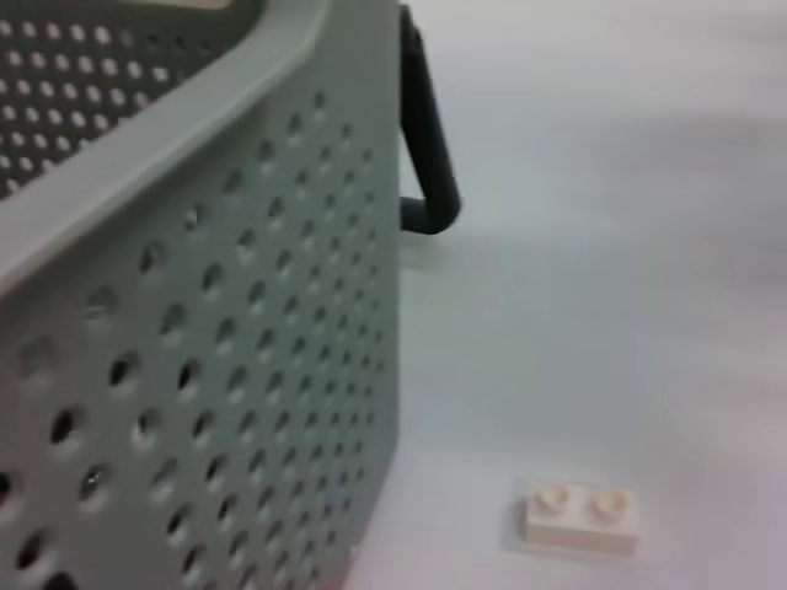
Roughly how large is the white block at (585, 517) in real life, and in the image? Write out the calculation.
True size ≈ 3.1 cm
Edge pixels: (525, 511), (639, 524)
Size in pixels = √((639 − 525)² + (524 − 511)²) = 115 px
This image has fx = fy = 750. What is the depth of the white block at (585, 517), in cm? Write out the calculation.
Distance from the camera = focal length × true size ÷ size in pixels = 750 × 3.1 ÷ 115 = 20.2 cm
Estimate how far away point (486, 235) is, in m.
0.350
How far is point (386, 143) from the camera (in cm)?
17.1
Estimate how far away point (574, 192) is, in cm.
37.6
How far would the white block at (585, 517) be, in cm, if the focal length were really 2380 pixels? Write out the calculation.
Distance from the camera = focal length × true size ÷ size in pixels = 2380 × 3.1 ÷ 115 = 64.2 cm
